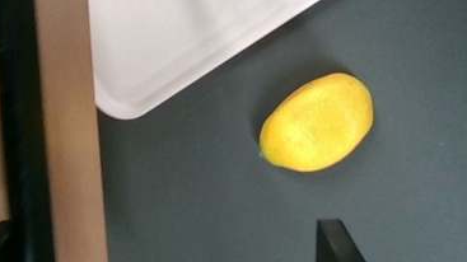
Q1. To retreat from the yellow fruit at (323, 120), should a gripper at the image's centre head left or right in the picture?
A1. Left

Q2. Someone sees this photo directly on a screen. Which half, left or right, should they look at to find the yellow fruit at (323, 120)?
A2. Right

